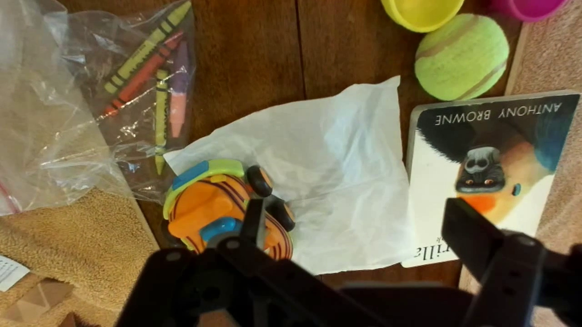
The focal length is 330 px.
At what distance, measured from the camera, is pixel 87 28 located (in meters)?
0.199

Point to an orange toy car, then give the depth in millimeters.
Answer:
(204, 204), 248 millimeters

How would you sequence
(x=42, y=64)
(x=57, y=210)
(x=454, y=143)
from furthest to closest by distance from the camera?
(x=454, y=143) → (x=57, y=210) → (x=42, y=64)

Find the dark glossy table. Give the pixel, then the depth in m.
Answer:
(246,59), 0.258 m

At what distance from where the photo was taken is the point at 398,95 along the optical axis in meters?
0.296

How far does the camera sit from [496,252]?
11.0 centimetres

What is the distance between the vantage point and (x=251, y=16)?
245 millimetres

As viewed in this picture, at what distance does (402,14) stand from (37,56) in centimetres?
24.9

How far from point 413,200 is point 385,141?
0.076 metres

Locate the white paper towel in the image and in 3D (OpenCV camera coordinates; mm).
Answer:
(346, 181), at (50, 15, 316)

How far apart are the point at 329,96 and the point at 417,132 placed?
90mm

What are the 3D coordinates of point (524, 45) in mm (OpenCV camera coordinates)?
(203, -106, 293)

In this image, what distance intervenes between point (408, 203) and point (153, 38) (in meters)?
0.272

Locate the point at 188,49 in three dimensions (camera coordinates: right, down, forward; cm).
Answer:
(-7.7, -8.5, 24.4)

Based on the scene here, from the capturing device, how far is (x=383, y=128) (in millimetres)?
301

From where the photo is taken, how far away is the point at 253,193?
284 mm

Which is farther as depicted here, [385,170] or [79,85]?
[385,170]

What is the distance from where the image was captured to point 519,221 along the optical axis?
1.251 ft

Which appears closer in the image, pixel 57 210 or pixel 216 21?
pixel 216 21

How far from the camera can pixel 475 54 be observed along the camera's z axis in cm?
23.4
